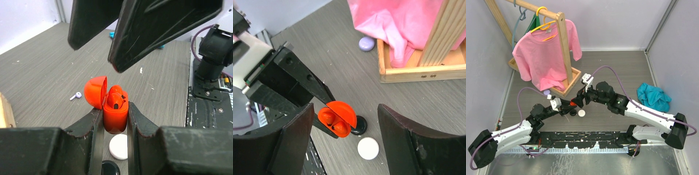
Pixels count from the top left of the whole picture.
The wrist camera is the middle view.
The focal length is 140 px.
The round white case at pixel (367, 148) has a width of 5 cm.
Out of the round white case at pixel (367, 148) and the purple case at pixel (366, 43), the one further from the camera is the purple case.
